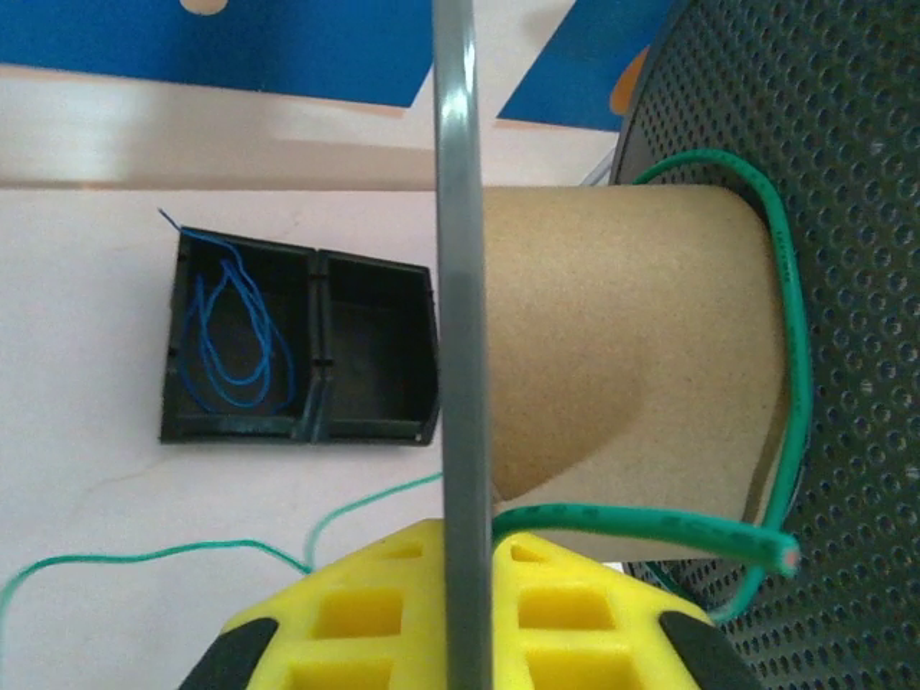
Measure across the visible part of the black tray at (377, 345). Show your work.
Real size ≈ 18.3 cm
Edges: (298, 441), (303, 245)
Apparent size = sqrt((303 - 298)^2 + (441 - 245)^2) = 196 px
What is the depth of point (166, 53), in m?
0.465
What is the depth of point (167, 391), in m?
0.433
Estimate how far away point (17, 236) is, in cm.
49.5
